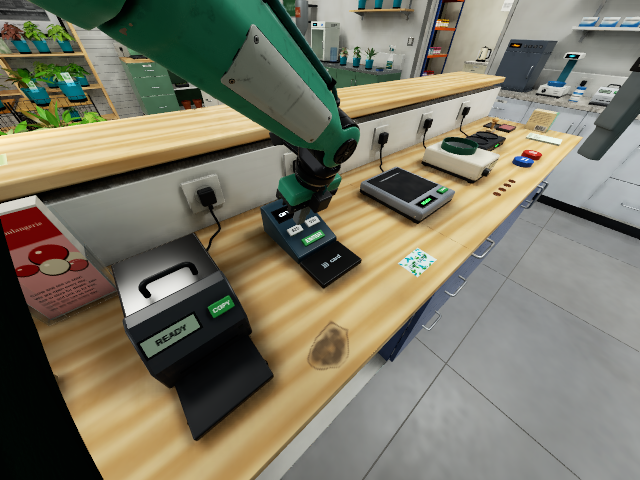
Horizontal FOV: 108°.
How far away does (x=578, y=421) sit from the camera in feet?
3.461

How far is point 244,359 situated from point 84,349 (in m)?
0.279

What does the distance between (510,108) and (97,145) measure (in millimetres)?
3113

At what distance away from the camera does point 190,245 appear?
433 millimetres

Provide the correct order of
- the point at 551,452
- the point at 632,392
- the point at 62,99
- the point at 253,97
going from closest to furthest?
the point at 253,97 → the point at 551,452 → the point at 632,392 → the point at 62,99

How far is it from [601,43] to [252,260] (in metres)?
3.496

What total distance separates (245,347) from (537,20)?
3703mm

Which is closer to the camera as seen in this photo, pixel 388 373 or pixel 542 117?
pixel 388 373

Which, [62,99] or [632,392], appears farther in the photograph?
[62,99]

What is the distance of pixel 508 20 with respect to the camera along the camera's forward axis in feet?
7.946

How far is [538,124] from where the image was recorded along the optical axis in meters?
1.333

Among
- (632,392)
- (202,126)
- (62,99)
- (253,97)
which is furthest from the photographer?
(62,99)

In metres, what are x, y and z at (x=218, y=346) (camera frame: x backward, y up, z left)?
(-0.367, -0.169, 0.161)

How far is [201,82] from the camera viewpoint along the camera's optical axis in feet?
0.518

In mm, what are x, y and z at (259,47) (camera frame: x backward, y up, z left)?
(-150, 125, 39)

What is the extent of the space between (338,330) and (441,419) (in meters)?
1.032

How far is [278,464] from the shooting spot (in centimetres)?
84.1

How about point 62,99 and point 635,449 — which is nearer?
point 635,449

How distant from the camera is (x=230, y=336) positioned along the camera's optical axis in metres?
0.374

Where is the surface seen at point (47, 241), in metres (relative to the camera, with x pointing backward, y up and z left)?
(-0.362, -0.002, 0.426)

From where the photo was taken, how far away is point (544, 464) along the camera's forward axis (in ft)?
3.104

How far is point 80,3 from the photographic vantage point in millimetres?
95

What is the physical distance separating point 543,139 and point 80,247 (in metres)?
1.878
